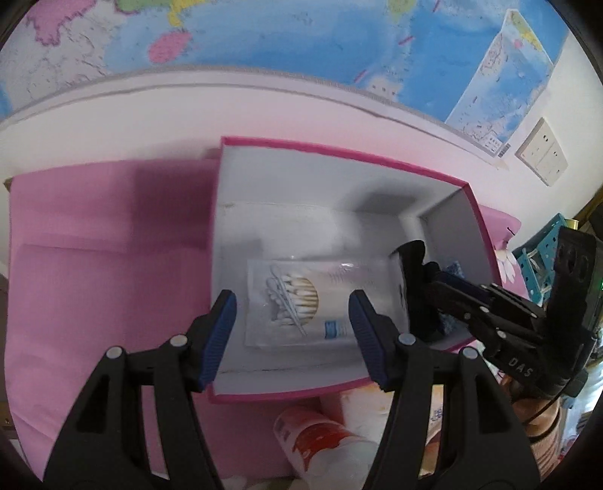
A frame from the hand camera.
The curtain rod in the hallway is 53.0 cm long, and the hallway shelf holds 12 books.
What's the distance from my viewpoint to the pink cloth near (105,264), in centimeters? Just the number.
Answer:
19.0
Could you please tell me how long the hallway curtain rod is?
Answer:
53.0 cm
Checking: how far is the pink cloth near (105,264) from the pink-rimmed box near (339,154), in centimeters? Just the number.
Answer:
26.1
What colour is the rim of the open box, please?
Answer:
The rim of the box is pink.
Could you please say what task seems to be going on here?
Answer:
A robot arm or gripper seems to be putting items into or taking them out of an open box.
What distance is the pink-rimmed box near (339,154) from the camera at, in centimeters? Just the number.
Answer:
18.5
Please tell me the depth of the point at (119,350) as seen from the camera. Answer in centimeters. Just the number.
Answer:
6.2
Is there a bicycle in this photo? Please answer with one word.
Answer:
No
